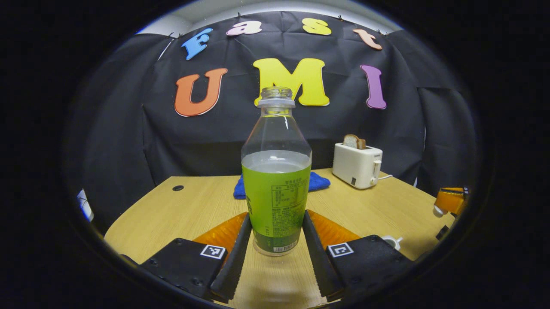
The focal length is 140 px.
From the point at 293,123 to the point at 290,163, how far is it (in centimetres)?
3.9

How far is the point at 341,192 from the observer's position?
0.399m

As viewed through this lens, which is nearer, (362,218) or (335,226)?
(335,226)

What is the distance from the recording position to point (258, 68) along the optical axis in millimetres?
470

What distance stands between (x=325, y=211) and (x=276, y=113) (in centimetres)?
31.3

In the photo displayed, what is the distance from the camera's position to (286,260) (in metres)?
0.169

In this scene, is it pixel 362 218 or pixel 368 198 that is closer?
pixel 362 218

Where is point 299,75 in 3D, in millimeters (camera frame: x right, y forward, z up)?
(107, 487, 404)

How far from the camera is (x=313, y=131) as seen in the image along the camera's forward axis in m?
0.554

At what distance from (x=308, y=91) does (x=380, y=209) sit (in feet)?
1.831

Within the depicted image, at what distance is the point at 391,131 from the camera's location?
22.28 inches

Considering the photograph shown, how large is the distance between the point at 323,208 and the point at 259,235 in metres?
0.261

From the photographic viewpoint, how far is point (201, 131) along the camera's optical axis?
53.0 cm

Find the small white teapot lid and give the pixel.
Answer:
(438,210)

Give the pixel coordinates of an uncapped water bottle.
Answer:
[276, 189]

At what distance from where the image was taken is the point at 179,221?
0.831 ft

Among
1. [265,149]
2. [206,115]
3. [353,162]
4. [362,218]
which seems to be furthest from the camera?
[206,115]

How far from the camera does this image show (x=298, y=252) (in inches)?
7.36

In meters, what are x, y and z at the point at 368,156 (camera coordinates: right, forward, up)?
(0.299, 0.364, 0.003)
